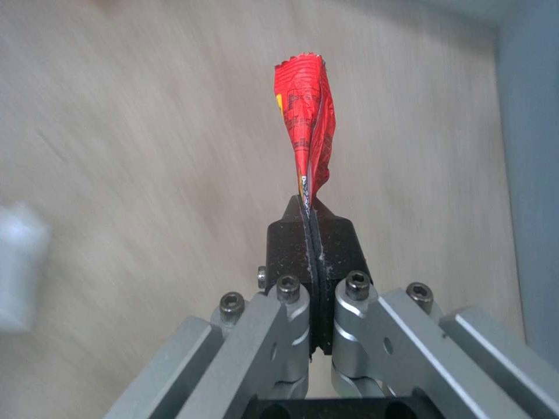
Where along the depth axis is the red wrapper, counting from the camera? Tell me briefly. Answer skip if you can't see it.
Around 5.1 inches.

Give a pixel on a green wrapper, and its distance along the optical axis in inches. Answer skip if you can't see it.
skip

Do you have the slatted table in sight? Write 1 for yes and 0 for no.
0

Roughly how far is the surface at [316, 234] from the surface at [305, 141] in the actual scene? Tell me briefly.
Roughly 1.3 inches in a straight line.

